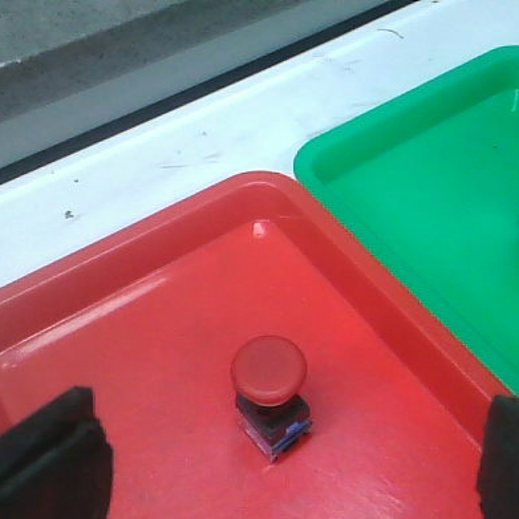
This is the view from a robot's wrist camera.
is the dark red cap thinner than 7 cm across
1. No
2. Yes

2

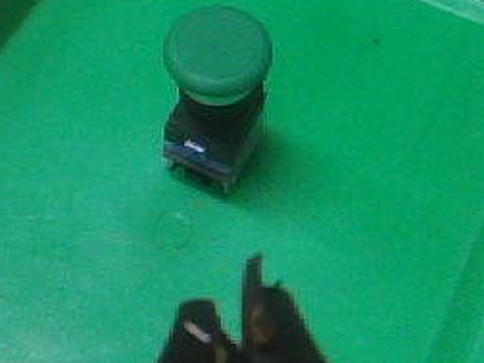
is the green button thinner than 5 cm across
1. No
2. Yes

2

